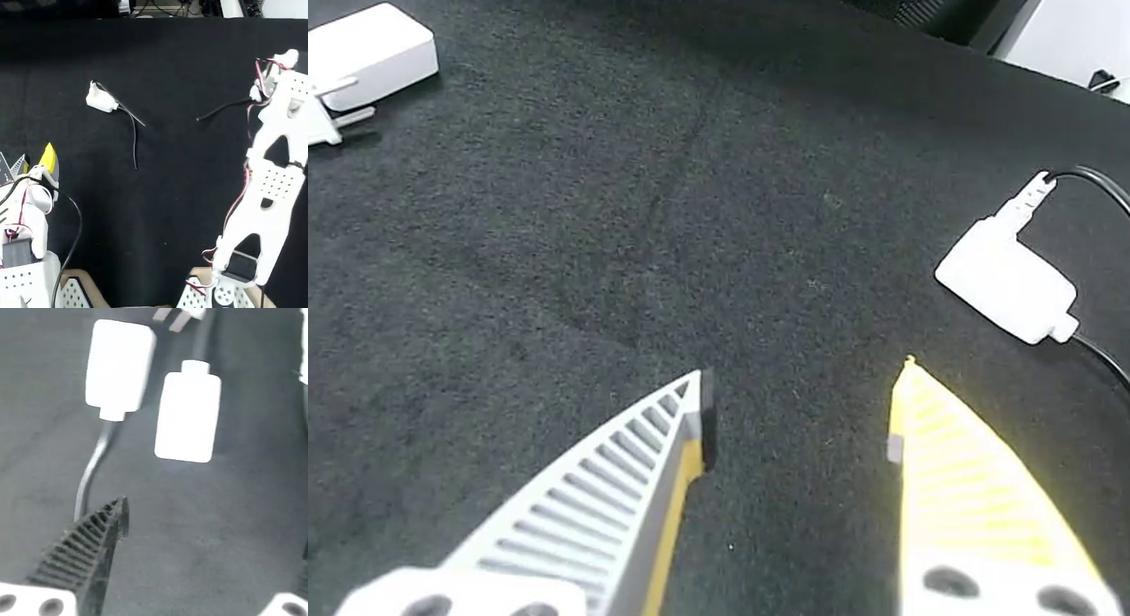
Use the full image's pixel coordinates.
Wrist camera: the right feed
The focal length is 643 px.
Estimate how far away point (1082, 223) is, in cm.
31.2
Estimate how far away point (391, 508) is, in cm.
16.6
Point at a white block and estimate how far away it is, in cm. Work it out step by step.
Position in the image: (368, 51)
Edges: (354, 14), (384, 97)
Size in the image = √((384 - 354)² + (97 - 14)²) = 88 px
Real size ≈ 3.3 cm
Distance = focal length × real size / size in the image = 643 × 3.3 / 88 = 24.1 cm
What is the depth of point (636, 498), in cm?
8.7
